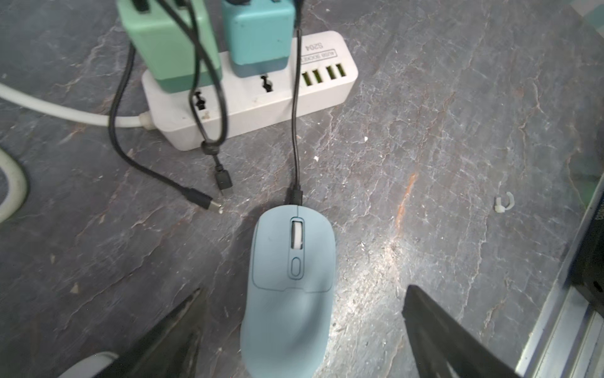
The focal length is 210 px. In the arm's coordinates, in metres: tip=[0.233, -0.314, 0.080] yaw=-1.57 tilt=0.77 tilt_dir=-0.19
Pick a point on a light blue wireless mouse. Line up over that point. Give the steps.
Light blue wireless mouse: at (291, 277)
Going straight down, the gripper lands at: (294, 288)
Gap right in the image ≈ -0.002 m
Gap up in the image ≈ 0.005 m
Image right, in the arm's axes = (cos(yaw), sin(yaw)) = (cos(-1.57), sin(-1.57)) = (0.001, -1.000)
Image up, in the arm's axes = (-sin(yaw), cos(yaw)) = (1.000, 0.001)
Move = gap right × image right + gap up × image up = -0.002 × (0.001, -1.000) + 0.005 × (1.000, 0.001) = (0.005, 0.002) m
New position = tip + move = (0.233, -0.314) + (0.005, 0.002) = (0.238, -0.312) m
Length of the move = √(0.005² + 0.002²) = 0.005 m
Lined up before moving (within 0.02 m)? 0.005 < 0.02, so yes
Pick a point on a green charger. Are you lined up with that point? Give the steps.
Green charger: at (164, 42)
Going straight down, the gripper lands at: (294, 288)
Gap right in the image ≈ -0.076 m
Gap up in the image ≈ 0.118 m
Image right, in the arm's axes = (cos(yaw), sin(yaw)) = (cos(-1.57), sin(-1.57)) = (0.001, -1.000)
Image up, in the arm's axes = (-sin(yaw), cos(yaw)) = (1.000, 0.001)
Move = gap right × image right + gap up × image up = -0.076 × (0.001, -1.000) + 0.118 × (1.000, 0.001) = (0.118, 0.076) m
New position = tip + move = (0.233, -0.314) + (0.118, 0.076) = (0.351, -0.238) m
Length of the move = √(0.118² + 0.076²) = 0.140 m
Lined up (within 0.02 m)? 0.140 ≥ 0.02, so no
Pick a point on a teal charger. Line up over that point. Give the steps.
Teal charger: at (258, 32)
Going straight down, the gripper lands at: (294, 288)
Gap right in the image ≈ -0.029 m
Gap up in the image ≈ 0.136 m
Image right, in the arm's axes = (cos(yaw), sin(yaw)) = (cos(-1.57), sin(-1.57)) = (0.001, -1.000)
Image up, in the arm's axes = (-sin(yaw), cos(yaw)) = (1.000, 0.001)
Move = gap right × image right + gap up × image up = -0.029 × (0.001, -1.000) + 0.136 × (1.000, 0.001) = (0.136, 0.029) m
New position = tip + move = (0.233, -0.314) + (0.136, 0.029) = (0.369, -0.285) m
Length of the move = √(0.136² + 0.029²) = 0.139 m
Lined up before moving (within 0.02 m)? 0.139 ≥ 0.02, so no
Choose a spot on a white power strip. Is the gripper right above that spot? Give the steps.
White power strip: at (248, 98)
Going straight down, the gripper lands at: (294, 288)
Gap right in the image ≈ -0.035 m
Gap up in the image ≈ 0.119 m
Image right, in the arm's axes = (cos(yaw), sin(yaw)) = (cos(-1.57), sin(-1.57)) = (0.001, -1.000)
Image up, in the arm's axes = (-sin(yaw), cos(yaw)) = (1.000, 0.001)
Move = gap right × image right + gap up × image up = -0.035 × (0.001, -1.000) + 0.119 × (1.000, 0.001) = (0.119, 0.035) m
New position = tip + move = (0.233, -0.314) + (0.119, 0.035) = (0.352, -0.279) m
Length of the move = √(0.119² + 0.035²) = 0.124 m
Lined up (within 0.02 m)? 0.124 ≥ 0.02, so no
